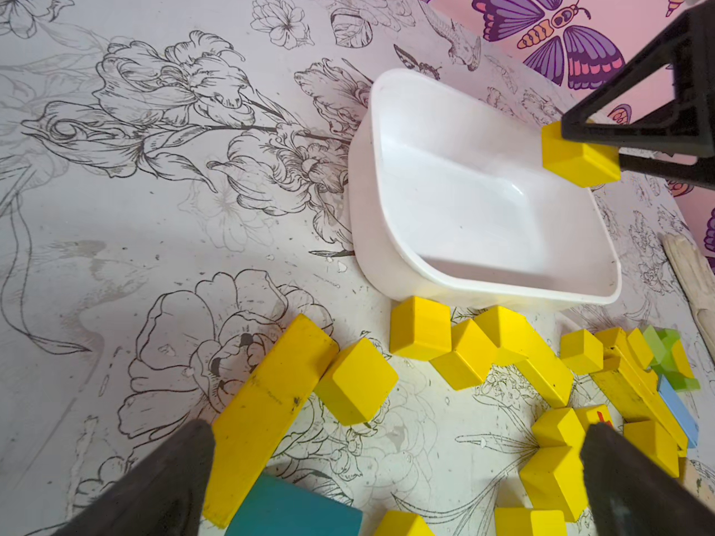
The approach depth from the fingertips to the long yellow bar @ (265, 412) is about 6.3 cm.
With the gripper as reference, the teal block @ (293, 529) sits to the left.
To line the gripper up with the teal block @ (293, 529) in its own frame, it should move 4.6 cm left and 9.1 cm down.
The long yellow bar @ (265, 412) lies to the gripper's left.
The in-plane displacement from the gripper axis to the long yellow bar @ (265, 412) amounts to 6.5 cm left and 6.7 cm down.
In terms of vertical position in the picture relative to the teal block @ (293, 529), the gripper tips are further up.
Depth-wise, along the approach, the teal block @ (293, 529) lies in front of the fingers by 2.7 cm.
